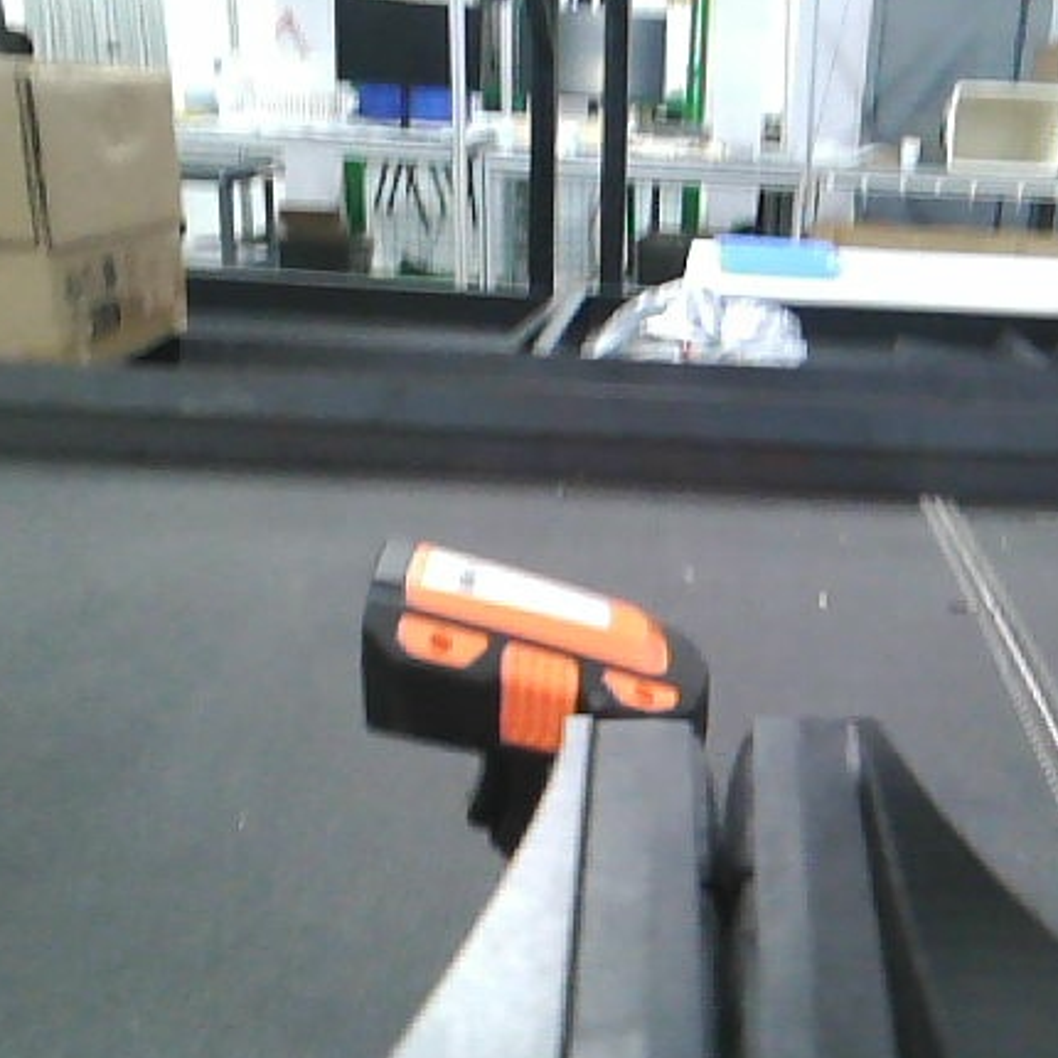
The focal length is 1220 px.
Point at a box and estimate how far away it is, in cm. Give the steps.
Pixel: (89, 301)
Edges: (54, 251), (64, 361)
Size in pixels = √((64 - 54)² + (361 - 251)²) = 110 px
Real size ≈ 9.0 cm
Distance from the camera = focal length · real size / size in pixels = 1220 · 9.0 / 110 = 99.8 cm
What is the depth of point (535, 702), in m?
0.325
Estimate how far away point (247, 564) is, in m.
0.803
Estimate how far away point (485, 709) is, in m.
0.324
